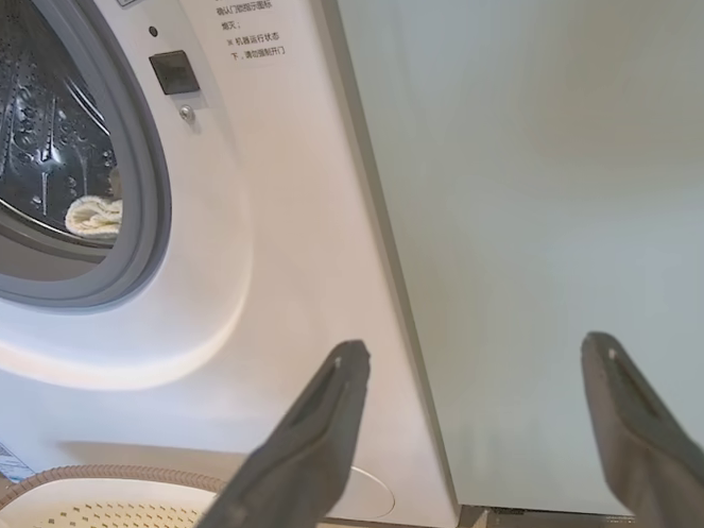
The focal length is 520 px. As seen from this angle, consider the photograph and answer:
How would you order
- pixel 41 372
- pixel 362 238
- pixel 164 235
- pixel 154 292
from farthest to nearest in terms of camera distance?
pixel 41 372 > pixel 154 292 > pixel 164 235 > pixel 362 238

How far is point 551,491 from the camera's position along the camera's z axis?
0.423 metres

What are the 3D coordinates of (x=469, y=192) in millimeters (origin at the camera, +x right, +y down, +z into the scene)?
(65, -39, 283)

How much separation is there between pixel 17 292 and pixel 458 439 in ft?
1.326

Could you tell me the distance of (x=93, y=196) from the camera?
1.667 ft

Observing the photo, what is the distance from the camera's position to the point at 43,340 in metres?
0.549

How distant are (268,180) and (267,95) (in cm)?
5.2

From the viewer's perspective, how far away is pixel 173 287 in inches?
17.43

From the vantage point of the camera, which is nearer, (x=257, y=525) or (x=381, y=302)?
(x=257, y=525)

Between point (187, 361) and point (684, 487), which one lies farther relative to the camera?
point (187, 361)

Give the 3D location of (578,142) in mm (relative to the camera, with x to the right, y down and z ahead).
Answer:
(112, -61, 245)

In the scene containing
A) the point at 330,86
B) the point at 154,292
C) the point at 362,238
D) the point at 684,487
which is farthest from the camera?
the point at 154,292

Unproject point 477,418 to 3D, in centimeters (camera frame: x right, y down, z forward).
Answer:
(9.7, 12.2, 39.4)

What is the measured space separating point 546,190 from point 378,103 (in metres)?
0.098

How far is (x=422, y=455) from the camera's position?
44.9 cm

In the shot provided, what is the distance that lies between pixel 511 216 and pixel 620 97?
85 mm

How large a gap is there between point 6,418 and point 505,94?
63.8 centimetres

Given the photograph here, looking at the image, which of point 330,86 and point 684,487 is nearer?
point 684,487

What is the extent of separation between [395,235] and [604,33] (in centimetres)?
15.8

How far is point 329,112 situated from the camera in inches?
11.21

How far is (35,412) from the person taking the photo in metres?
0.607

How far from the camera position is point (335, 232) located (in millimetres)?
331

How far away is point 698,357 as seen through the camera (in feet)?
0.961
